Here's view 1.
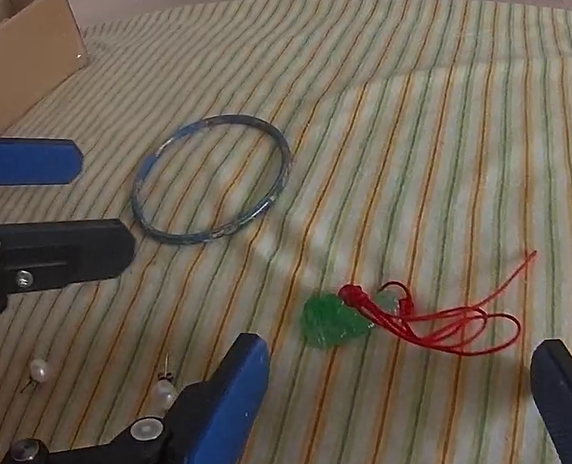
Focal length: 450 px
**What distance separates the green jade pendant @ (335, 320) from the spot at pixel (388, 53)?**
approx. 14.8 cm

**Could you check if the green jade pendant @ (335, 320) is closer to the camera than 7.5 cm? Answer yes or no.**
no

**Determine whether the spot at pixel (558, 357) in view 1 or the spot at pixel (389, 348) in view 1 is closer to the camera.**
the spot at pixel (558, 357) in view 1

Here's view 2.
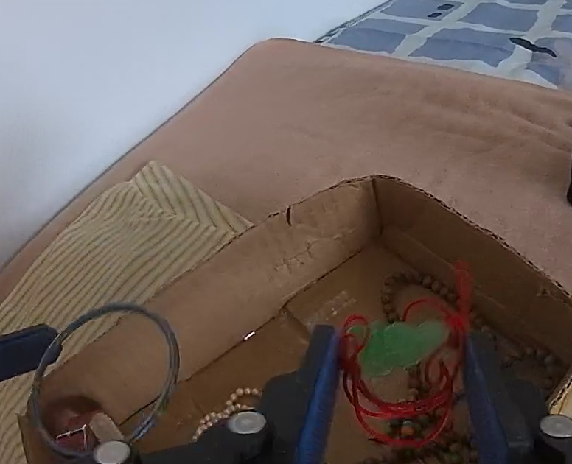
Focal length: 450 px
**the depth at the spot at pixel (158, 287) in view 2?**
approx. 32.4 cm

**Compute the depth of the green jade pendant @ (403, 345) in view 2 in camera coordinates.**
approx. 11.8 cm

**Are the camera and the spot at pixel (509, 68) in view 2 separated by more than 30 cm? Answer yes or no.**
yes

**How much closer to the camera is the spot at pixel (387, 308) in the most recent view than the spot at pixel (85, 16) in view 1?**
10.3 cm

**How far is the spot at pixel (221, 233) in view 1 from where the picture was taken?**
approx. 16.3 cm

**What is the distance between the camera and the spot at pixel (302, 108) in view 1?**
approx. 19.9 cm

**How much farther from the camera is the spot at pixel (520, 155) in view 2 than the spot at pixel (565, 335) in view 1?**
23.2 cm

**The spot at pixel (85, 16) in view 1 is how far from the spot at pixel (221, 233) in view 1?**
approx. 33.1 cm

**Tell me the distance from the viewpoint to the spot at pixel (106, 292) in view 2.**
approx. 33.1 cm

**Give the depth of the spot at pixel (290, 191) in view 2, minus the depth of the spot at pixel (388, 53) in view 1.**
15.5 cm

